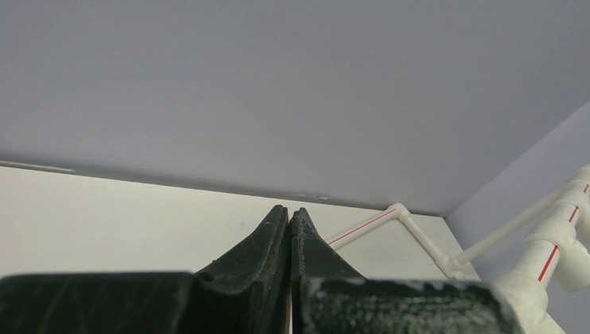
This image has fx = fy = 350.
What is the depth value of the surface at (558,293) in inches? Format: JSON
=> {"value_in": 30.6}
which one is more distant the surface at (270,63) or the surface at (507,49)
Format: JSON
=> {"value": "surface at (507,49)"}
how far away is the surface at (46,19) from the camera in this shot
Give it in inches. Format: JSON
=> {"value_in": 15.7}
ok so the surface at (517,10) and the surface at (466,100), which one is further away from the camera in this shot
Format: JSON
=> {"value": "surface at (466,100)"}
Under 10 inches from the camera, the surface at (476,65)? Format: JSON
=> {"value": false}
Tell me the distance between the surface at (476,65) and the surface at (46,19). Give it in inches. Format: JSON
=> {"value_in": 25.4}
